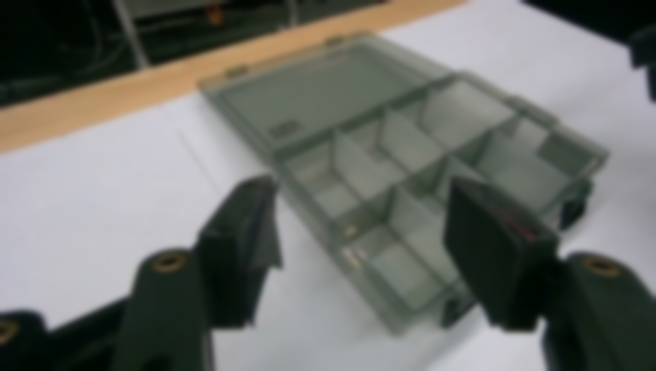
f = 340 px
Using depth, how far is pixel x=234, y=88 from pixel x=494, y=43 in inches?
12.7in
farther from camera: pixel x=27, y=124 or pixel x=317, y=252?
pixel x=27, y=124
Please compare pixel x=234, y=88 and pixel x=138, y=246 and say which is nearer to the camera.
pixel x=138, y=246
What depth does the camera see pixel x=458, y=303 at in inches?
6.7in
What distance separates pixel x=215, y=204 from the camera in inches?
9.4in
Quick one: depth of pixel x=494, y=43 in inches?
16.4in
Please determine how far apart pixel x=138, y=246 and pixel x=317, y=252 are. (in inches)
4.6in
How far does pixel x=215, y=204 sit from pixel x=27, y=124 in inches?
9.0in
